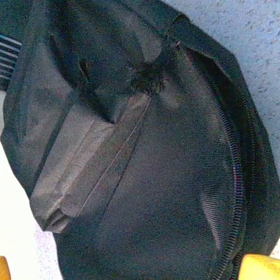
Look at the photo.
### how much to nudge the hand left or right for the backpack at <161, 173>
Use centimeters. Round it.
right: 3 centimeters

### In which lateral direction, left or right, does the zipper at <237, 181> sit relative to the gripper?
right

### Forward distance along the gripper's axis, fingertips to the backpack at <161, 173>? Use centimeters. Round it.
14 centimeters

### How far in front of the end effector tip, along its axis, is the zipper at <237, 181>? Use centimeters. Round it.
7 centimeters

